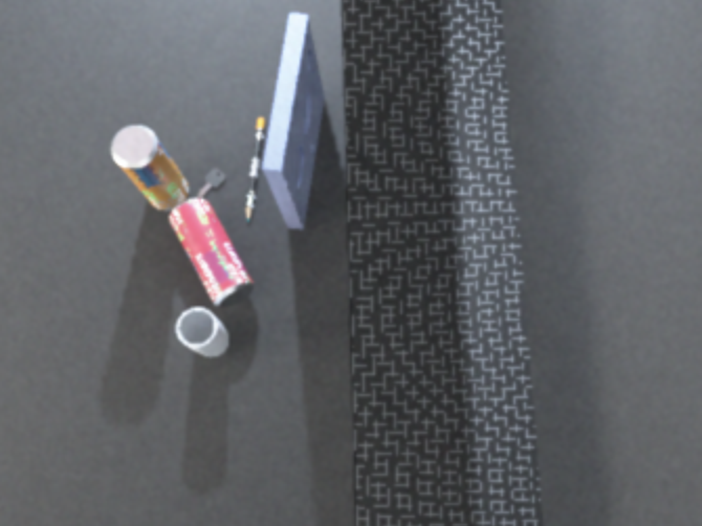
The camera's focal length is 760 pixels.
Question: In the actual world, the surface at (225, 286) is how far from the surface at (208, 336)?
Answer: 76 mm

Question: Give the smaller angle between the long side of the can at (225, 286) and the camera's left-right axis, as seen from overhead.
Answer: 61°

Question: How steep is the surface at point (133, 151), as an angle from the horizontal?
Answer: 2°

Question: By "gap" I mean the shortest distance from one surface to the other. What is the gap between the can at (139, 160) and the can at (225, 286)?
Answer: 20 mm

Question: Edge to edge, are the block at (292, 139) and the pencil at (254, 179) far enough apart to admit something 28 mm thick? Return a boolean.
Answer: true

